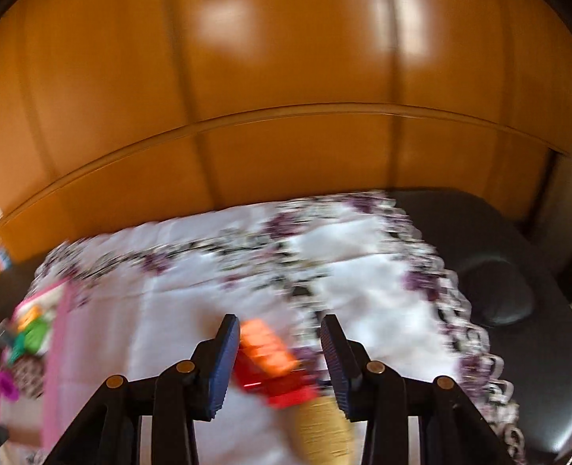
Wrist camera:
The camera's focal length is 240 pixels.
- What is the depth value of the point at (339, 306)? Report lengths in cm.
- 26.5 centimeters
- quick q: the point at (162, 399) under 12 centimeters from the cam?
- yes
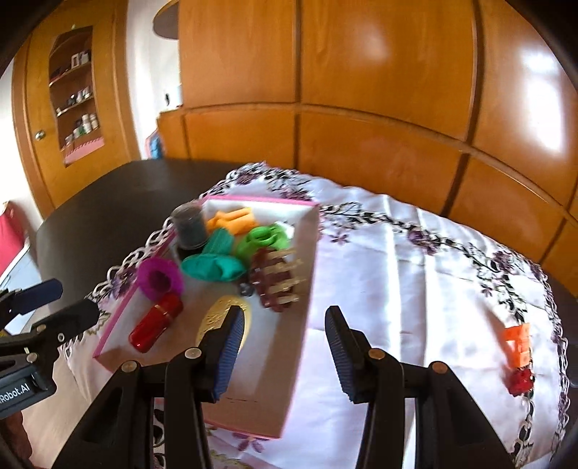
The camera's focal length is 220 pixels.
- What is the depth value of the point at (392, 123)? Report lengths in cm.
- 36.1 centimeters
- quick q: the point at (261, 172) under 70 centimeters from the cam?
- yes
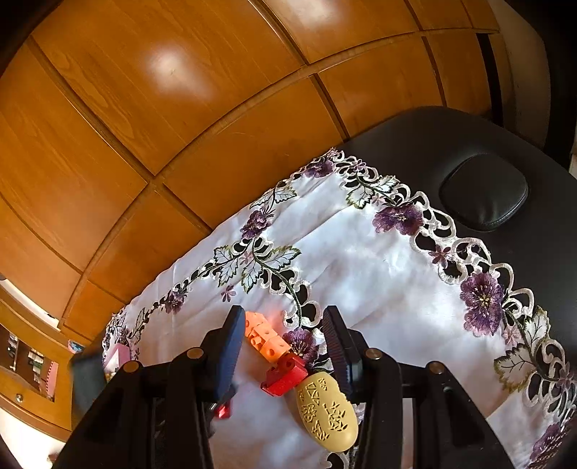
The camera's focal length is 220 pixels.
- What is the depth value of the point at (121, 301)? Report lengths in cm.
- 55.2 centimeters
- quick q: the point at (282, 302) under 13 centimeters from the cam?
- no
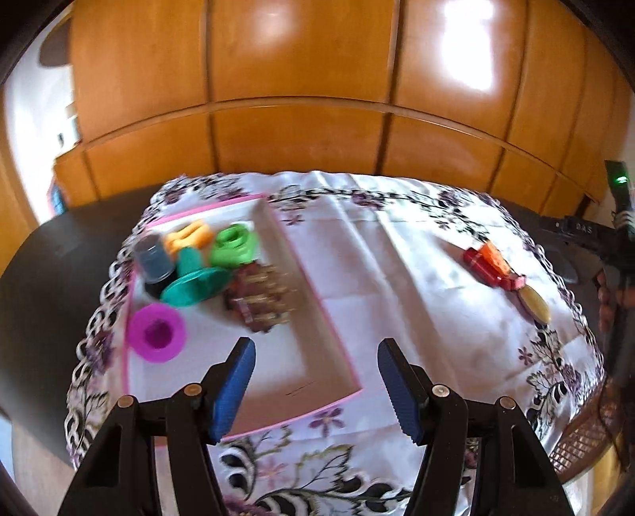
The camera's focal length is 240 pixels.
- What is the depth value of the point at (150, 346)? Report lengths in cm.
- 17.8 centimeters
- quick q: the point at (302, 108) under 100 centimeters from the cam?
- yes
